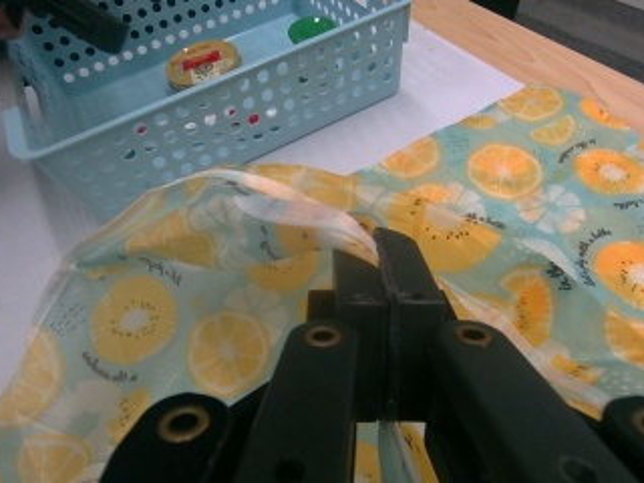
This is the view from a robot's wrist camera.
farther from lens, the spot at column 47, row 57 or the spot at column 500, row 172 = The spot at column 47, row 57.
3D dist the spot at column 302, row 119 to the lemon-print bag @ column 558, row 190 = 19.2 centimetres.
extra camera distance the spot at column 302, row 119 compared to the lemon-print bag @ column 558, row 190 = 5.4 centimetres.
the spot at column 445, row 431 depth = 7.0 centimetres.
